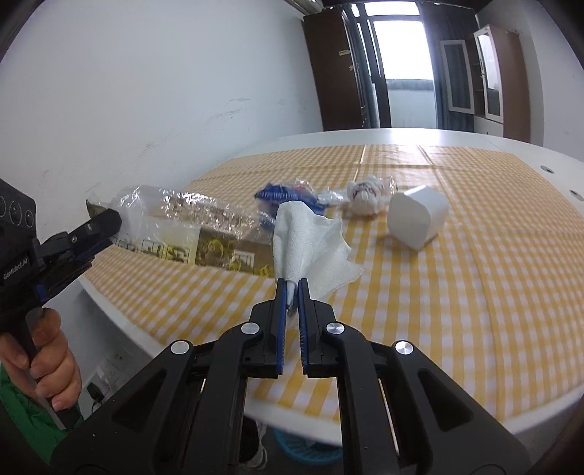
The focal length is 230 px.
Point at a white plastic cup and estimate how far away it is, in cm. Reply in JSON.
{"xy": [418, 212], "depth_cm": 22.0}
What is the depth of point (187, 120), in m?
0.769
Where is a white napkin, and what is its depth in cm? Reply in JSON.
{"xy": [311, 248], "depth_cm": 14.0}
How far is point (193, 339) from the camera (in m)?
0.198
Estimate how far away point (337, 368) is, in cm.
6.6
